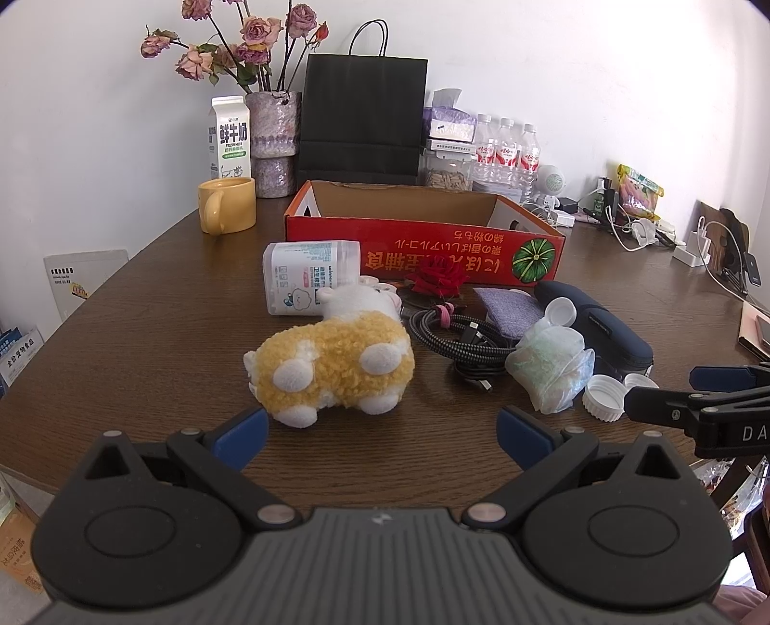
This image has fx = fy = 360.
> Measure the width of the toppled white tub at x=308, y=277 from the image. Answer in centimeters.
About 8.2 cm.
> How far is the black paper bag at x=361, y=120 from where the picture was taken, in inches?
26.1 in.
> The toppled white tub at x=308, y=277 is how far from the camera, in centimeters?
Around 29.6 cm.
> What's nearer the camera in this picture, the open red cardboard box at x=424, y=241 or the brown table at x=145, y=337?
The brown table sits closer.
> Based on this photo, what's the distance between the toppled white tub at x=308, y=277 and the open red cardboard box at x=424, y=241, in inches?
Just about 5.6 in.
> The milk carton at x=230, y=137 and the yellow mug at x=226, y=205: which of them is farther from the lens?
The milk carton is the farther one.
